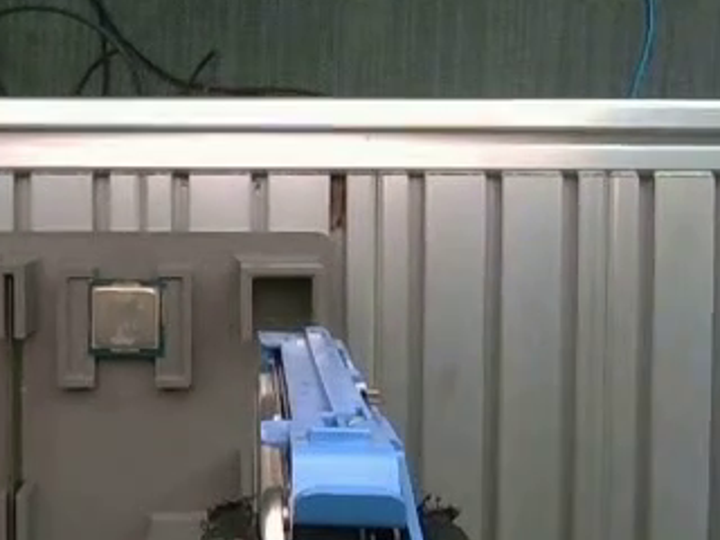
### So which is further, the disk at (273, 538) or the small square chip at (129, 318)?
The small square chip

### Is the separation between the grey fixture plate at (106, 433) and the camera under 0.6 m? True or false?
True

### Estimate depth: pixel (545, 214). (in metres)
Around 0.468 m

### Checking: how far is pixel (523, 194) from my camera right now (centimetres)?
Around 46.6 cm

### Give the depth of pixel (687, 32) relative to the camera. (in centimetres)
Around 135.3 cm

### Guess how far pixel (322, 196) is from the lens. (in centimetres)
Around 45.2 cm

